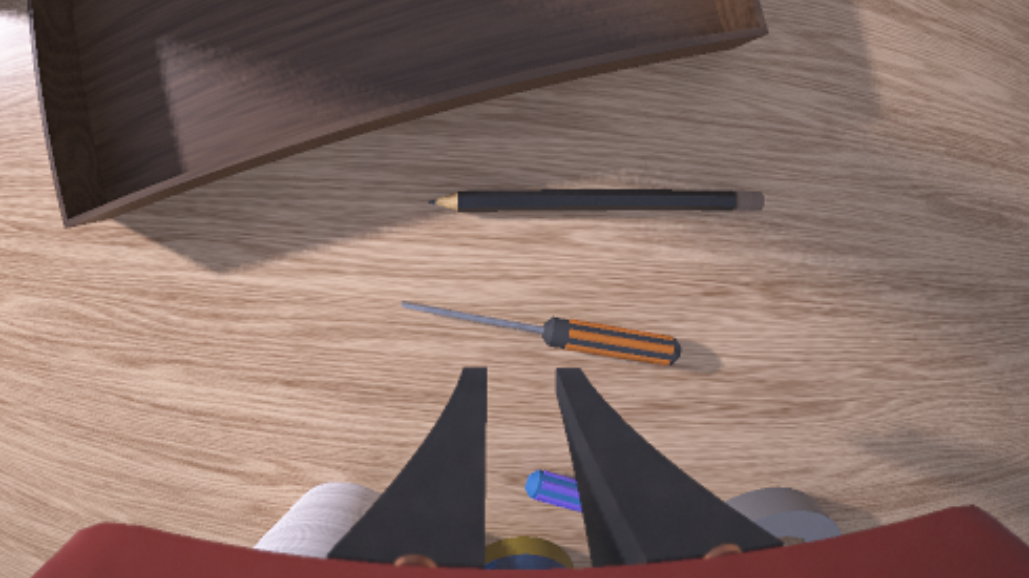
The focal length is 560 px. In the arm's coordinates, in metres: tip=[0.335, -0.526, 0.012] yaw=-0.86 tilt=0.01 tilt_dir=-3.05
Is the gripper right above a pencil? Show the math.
Pencil: pixel (599, 200)
Going straight down, the gripper lands at: (512, 300)
Gap right in the picture: about 0.035 m
Gap up in the picture: about 0.044 m
Picture right, in the arm's axes = (cos(yaw), sin(yaw)) = (cos(-0.86), sin(-0.86)) = (0.652, -0.758)
Picture up, in the arm's axes = (-sin(yaw), cos(yaw)) = (0.758, 0.652)
Move = gap right * picture right + gap up * picture up = 0.035 * (0.652, -0.758) + 0.044 * (0.758, 0.652) = (0.056, 0.002) m
Goal = tip + move = (0.335, -0.526) + (0.056, 0.002) = (0.391, -0.524) m
Distance to move = sqrt(0.056^2 + 0.002^2) = 0.056 m
Lined up (within 0.02 m)? 0.056 >= 0.02, so no
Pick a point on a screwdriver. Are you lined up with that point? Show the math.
Screwdriver: pixel (582, 337)
Going straight down, the gripper lands at: (512, 300)
Gap right in the picture: about 0.029 m
Gap up in the picture: about -0.012 m
Picture right, in the arm's axes = (cos(yaw), sin(yaw)) = (cos(-0.86), sin(-0.86)) = (0.652, -0.758)
Picture up, in the arm's axes = (-sin(yaw), cos(yaw)) = (0.758, 0.652)
Move = gap right * picture right + gap up * picture up = 0.029 * (0.652, -0.758) + (-0.012) * (0.758, 0.652) = (0.010, -0.030) m
Goal = tip + move = (0.335, -0.526) + (0.010, -0.030) = (0.345, -0.556) m
Distance to move = sqrt(0.010^2 + (-0.030)^2) = 0.032 m
Lined up (within 0.02 m)? 0.032 >= 0.02, so no
